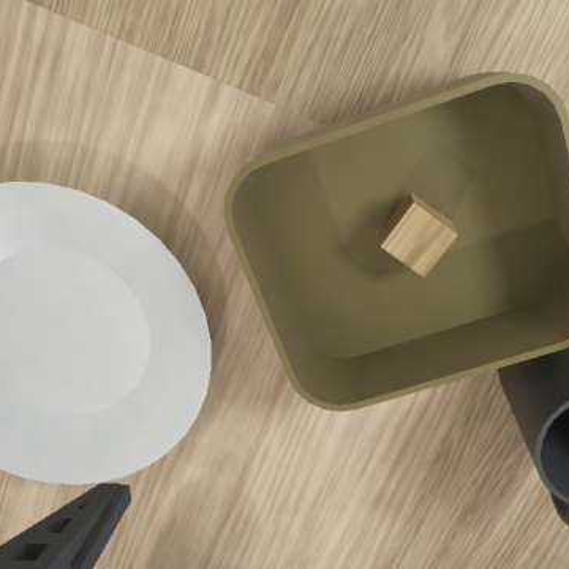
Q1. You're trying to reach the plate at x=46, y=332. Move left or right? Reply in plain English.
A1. Easy: left.

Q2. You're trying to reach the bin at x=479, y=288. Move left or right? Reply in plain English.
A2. Easy: right.

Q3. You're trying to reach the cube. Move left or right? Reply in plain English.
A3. Easy: right.

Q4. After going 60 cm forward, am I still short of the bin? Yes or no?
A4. no

